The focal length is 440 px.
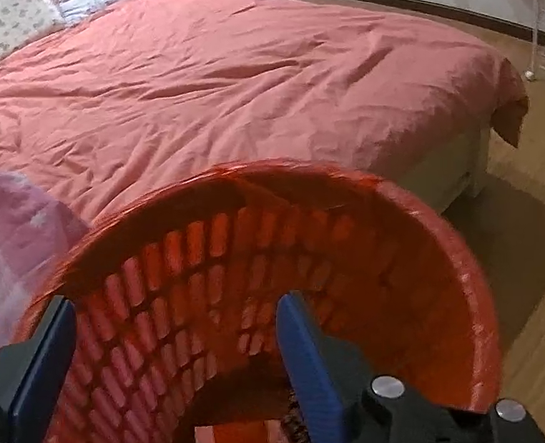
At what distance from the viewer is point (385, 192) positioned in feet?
0.85

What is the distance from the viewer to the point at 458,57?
34.12 inches

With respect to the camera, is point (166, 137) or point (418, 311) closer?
point (418, 311)

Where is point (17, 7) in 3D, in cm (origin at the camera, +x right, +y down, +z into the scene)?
(-111.7, -97.6, 157.9)

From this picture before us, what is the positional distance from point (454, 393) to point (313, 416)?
13.6cm

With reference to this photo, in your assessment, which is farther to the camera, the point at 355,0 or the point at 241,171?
the point at 355,0

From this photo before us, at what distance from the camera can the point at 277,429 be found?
35.3 centimetres

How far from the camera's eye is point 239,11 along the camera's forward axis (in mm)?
1331

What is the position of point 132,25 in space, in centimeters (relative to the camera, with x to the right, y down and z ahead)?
(-50.4, -73.9, 148.1)

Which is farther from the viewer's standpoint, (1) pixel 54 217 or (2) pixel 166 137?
(2) pixel 166 137

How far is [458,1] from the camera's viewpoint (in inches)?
79.61

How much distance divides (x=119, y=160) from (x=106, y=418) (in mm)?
625

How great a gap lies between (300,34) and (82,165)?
65.1 centimetres

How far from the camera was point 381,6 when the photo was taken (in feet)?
7.90

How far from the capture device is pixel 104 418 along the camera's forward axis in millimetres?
280

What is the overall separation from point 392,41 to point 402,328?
2.725 ft

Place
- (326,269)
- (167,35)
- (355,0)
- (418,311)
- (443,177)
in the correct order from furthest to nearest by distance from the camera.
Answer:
(355,0), (167,35), (443,177), (326,269), (418,311)

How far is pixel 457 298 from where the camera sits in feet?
0.70

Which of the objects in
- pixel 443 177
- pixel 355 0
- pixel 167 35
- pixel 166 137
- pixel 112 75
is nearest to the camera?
pixel 166 137

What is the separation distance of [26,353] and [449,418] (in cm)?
9.3

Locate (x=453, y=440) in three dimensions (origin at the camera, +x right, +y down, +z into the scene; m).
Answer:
(0.037, 0.042, 0.074)

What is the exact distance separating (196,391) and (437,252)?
27.4 cm

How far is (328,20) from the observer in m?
1.13
